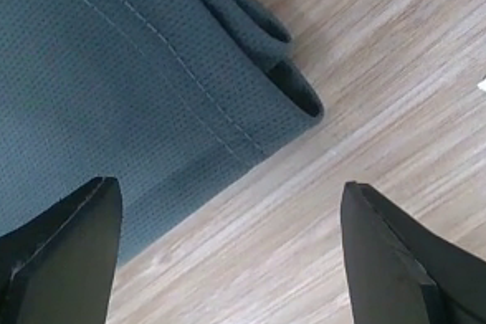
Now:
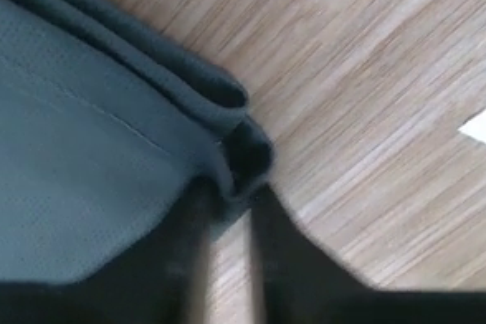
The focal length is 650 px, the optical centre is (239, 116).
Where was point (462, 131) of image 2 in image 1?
[480, 86]
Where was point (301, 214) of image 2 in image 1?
[328, 155]
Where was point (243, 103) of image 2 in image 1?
[289, 41]
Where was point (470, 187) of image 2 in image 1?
[482, 141]
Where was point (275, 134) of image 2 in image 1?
[314, 75]
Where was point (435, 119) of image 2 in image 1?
[458, 73]
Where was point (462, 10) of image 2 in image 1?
out of view
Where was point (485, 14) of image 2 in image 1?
out of view
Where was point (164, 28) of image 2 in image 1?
out of view
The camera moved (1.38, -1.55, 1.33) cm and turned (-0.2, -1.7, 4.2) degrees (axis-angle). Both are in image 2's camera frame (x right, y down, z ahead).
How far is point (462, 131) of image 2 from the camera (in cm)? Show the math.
In image 1: (480, 86)
Lens distortion: small
With the camera's turn undone = (480, 86) rotated by (0.2, 1.7, -4.2) degrees = (499, 65)
Disparity in y = 65 − 131 = -66 px
Pixels from centre = 65 − 116 = -51 px
Depth = (focal length × move down − pixels from centre × move ahead) ÷ disparity = (650 × (-1.55) − (-51) × 1.33) ÷ (-66) = (-1007.5 − (-67.83)) ÷ (-66) = -939.67 ÷ (-66) = 14.2 cm
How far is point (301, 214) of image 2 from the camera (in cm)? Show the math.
In image 1: (328, 155)
Lens distortion: small
With the camera's turn undone = (328, 155) rotated by (0.2, 1.7, -4.2) degrees = (350, 146)
Disparity in y = 146 − 214 = -68 px
Pixels from centre = 146 − 116 = 30 px
Depth = (focal length × move down − pixels from centre × move ahead) ÷ disparity = (650 × (-1.55) − 30 × 1.33) ÷ (-68) = (-1007.5 − 39.9) ÷ (-68) = -1047.4 ÷ (-68) = 15.4 cm
